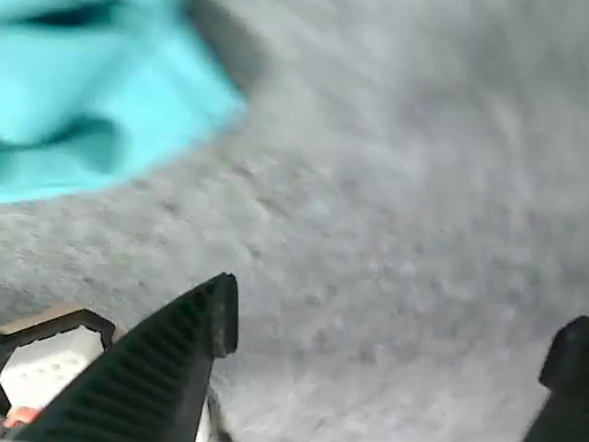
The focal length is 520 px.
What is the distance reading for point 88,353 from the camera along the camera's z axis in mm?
237

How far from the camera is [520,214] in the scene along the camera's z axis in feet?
0.58

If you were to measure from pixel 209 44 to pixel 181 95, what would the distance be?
0.02m

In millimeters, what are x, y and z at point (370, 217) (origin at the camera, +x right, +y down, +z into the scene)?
(27, -1, 185)

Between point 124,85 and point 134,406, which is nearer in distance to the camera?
point 134,406

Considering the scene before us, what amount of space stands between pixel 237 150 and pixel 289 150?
1.8 centimetres

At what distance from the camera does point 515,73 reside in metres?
0.15

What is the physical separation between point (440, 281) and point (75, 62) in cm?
14.6

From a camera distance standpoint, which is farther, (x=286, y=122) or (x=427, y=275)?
(x=427, y=275)

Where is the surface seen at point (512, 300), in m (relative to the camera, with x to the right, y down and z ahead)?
(0.083, 0.030, 0.203)

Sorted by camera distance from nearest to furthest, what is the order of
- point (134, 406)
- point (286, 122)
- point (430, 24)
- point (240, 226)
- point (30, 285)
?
point (134, 406) < point (430, 24) < point (286, 122) < point (240, 226) < point (30, 285)

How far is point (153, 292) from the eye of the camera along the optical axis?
223 millimetres

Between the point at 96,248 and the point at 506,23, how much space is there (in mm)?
167

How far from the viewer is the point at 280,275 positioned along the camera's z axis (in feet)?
0.68

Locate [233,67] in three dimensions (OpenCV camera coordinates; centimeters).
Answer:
(-1.8, -4.6, 15.4)

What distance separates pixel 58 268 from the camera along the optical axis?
8.70 inches

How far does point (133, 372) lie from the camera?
0.09 m

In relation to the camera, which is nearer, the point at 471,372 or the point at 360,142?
the point at 360,142

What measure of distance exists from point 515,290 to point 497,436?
0.10m

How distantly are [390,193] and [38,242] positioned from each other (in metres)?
0.14

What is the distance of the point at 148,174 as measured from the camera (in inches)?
7.23

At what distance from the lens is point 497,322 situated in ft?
0.69

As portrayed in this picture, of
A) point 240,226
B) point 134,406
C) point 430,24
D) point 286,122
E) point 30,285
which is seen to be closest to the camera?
point 134,406
